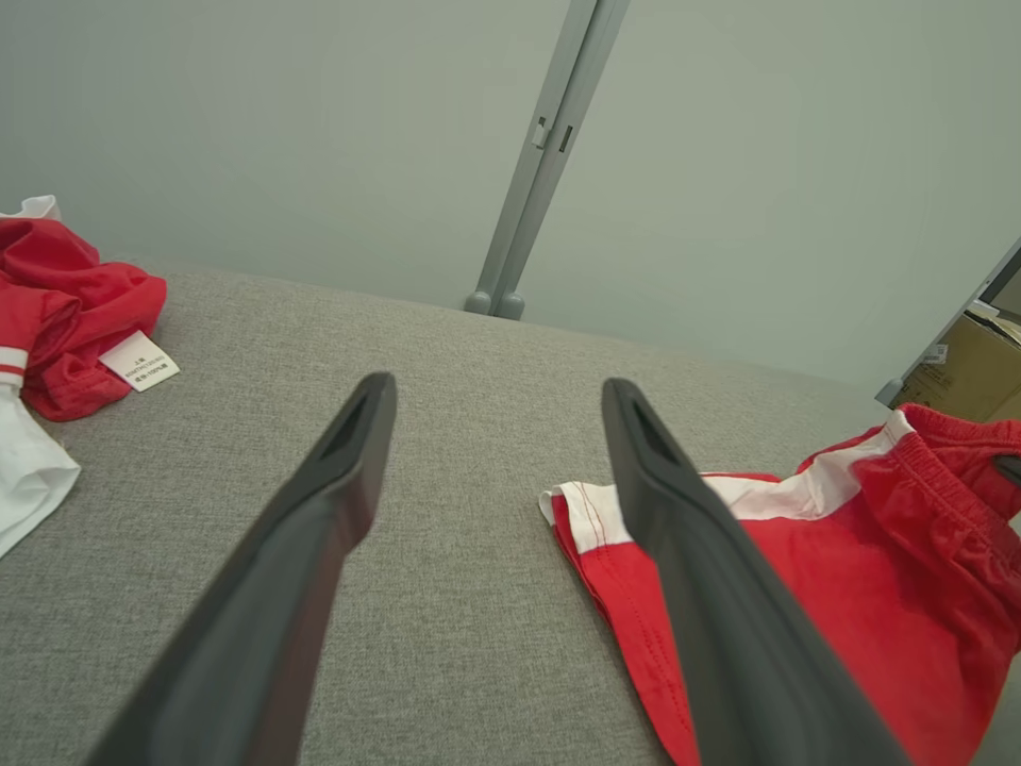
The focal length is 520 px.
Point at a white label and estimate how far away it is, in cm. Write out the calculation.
Position in the image: (140, 363)
Edges: (119, 343), (158, 382)
Span in the image = sqrt((158 - 119)^2 + (382 - 343)^2) = 55 px
True span ≈ 2.8 cm
Distance from the camera = focal length * true span / span in the image = 520 * 2.8 / 55 = 26.5 cm
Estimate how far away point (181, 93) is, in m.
0.502
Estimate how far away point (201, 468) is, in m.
0.218
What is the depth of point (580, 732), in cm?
18.5
